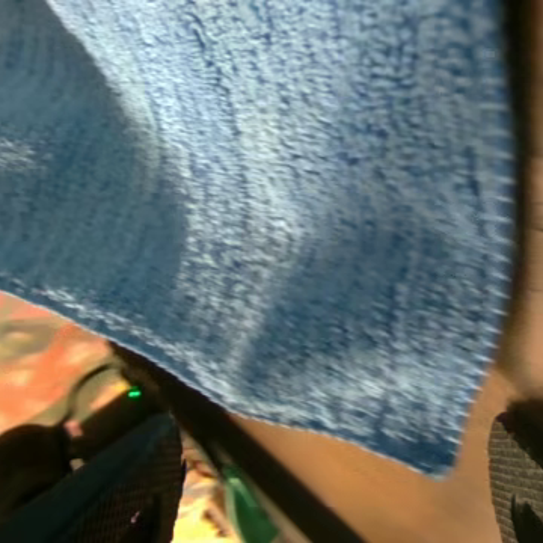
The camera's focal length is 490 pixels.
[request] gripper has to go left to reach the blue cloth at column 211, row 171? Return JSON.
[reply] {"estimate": true}
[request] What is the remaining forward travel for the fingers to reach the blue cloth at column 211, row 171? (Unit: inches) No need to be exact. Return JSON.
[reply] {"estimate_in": 2}
